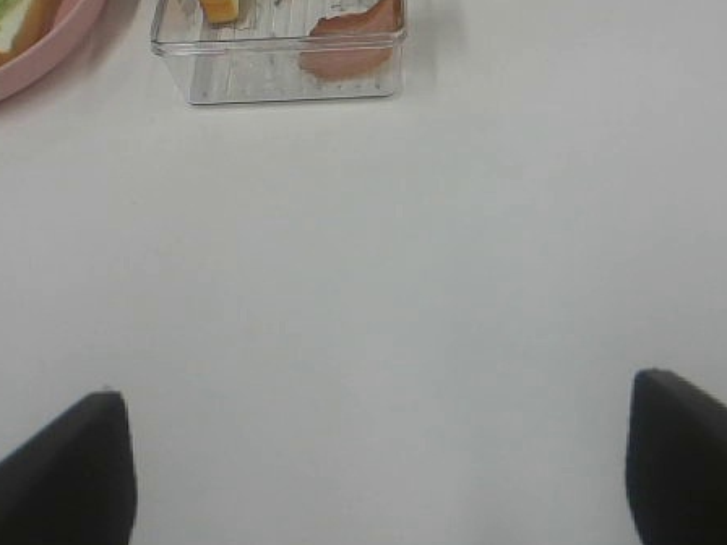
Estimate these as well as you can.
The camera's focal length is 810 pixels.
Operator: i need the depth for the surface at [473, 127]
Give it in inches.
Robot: Somewhere near 16.8 in.
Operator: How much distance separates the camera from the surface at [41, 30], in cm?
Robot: About 47.3 cm.
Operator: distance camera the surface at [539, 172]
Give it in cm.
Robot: The camera is 40.8 cm from the surface at [539, 172].
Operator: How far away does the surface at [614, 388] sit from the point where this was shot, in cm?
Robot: About 34.5 cm from the camera.
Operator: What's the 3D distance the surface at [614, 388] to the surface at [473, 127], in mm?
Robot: The distance is about 157 mm.
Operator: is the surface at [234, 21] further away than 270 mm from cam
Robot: yes
